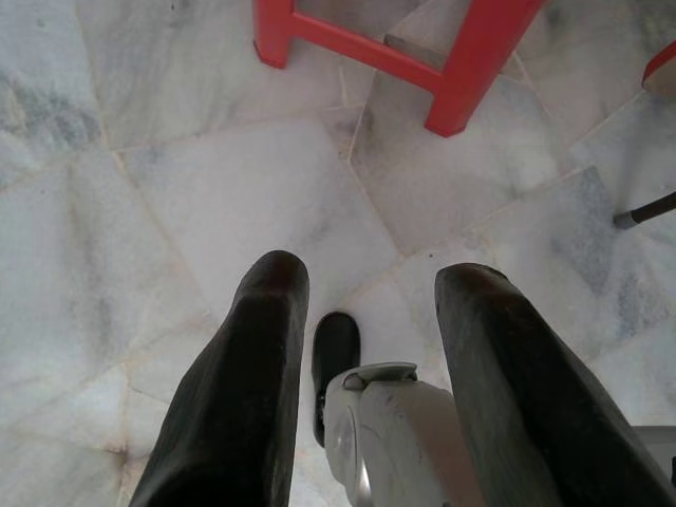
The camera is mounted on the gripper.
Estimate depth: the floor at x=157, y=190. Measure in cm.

~63.6cm

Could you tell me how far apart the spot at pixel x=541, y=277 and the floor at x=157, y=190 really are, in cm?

~59.3cm

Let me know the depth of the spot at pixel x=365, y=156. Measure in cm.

~65.2cm

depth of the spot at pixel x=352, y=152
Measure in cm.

~65.1cm

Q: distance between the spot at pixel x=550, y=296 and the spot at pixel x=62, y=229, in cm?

~73.9cm

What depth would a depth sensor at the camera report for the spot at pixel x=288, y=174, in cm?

~64.6cm

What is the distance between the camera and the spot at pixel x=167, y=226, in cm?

~63.5cm

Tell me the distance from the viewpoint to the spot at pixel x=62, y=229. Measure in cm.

~63.1cm

